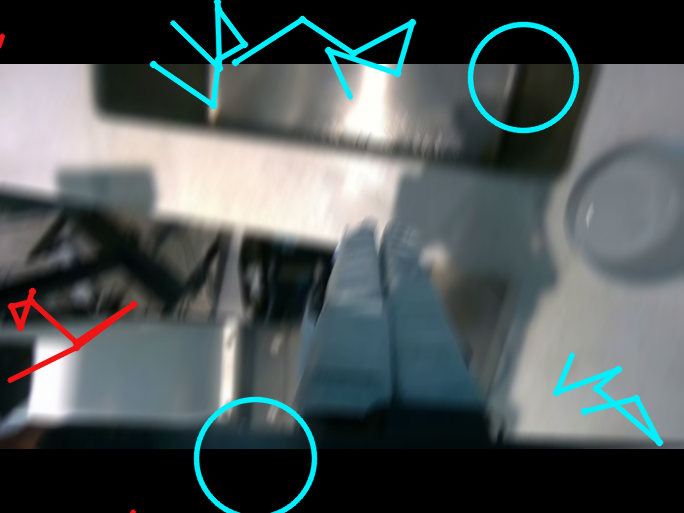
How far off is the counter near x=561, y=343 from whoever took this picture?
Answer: 36.4 cm.
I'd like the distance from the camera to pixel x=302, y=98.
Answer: 54.8 cm.
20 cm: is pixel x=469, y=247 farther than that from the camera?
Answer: Yes.
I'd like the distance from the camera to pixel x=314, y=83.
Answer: 54.2 cm.
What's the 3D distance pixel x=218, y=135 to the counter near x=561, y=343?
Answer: 42.5 cm.
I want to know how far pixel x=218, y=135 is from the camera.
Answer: 36.5 cm.
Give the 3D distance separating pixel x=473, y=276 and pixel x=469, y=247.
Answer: 3.5 cm.
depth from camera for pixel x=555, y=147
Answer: 35.0 cm.
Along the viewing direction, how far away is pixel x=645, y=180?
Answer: 31.5 cm.
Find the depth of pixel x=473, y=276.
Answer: 36.8 cm.
